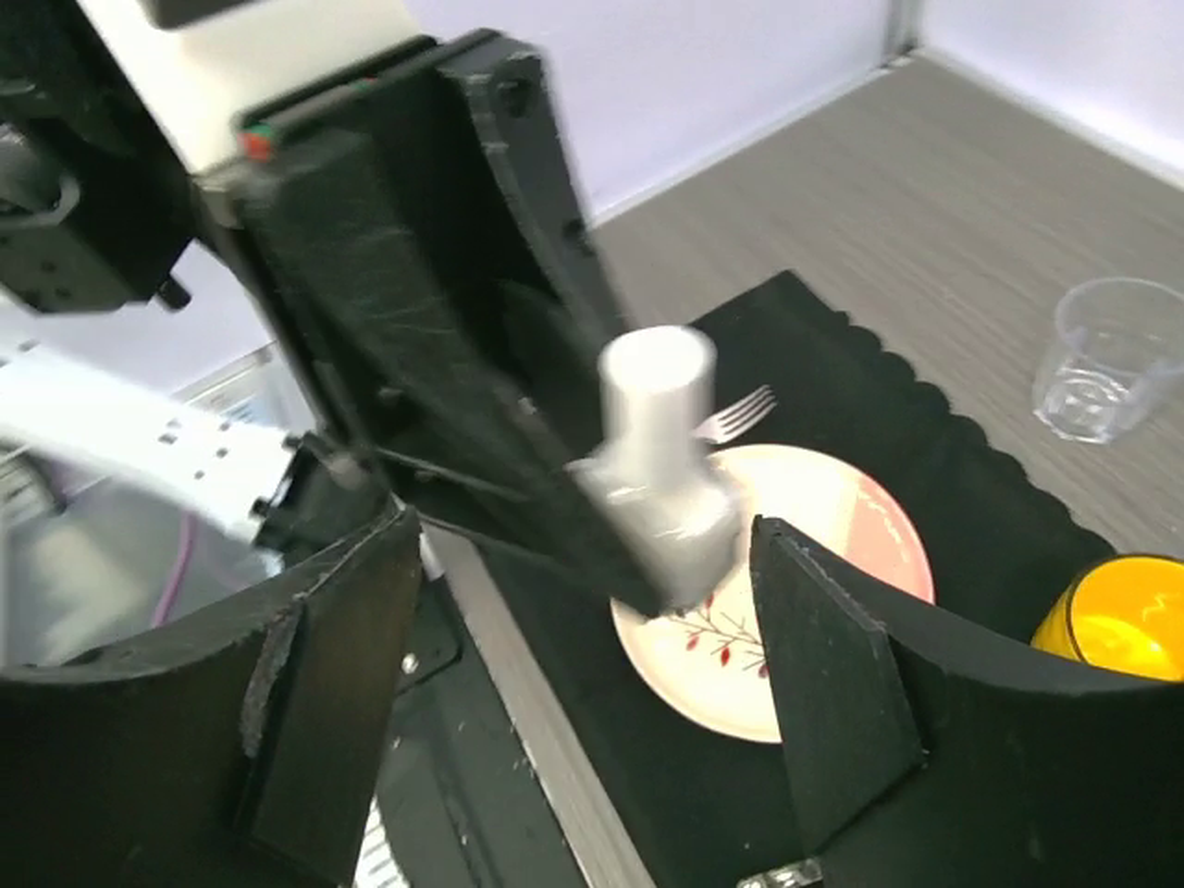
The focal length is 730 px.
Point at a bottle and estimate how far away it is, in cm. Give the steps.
Location: (657, 472)
Endpoints: (578, 483), (712, 462)
Span in pixels = sqrt((712 - 578)^2 + (483 - 462)^2) = 136 px
Actual span ≈ 2.8 cm
Distance from the camera = focal length * actual span / span in pixels = 730 * 2.8 / 136 = 15.0 cm
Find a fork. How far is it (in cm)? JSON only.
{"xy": [740, 411], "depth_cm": 56.9}
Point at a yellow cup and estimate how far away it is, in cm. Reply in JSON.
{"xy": [1129, 620], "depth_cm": 41.7}
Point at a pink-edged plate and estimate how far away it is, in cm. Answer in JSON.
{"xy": [888, 537], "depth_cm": 48.4}
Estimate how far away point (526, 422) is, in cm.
15.4
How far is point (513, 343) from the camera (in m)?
0.191
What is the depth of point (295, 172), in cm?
12.5
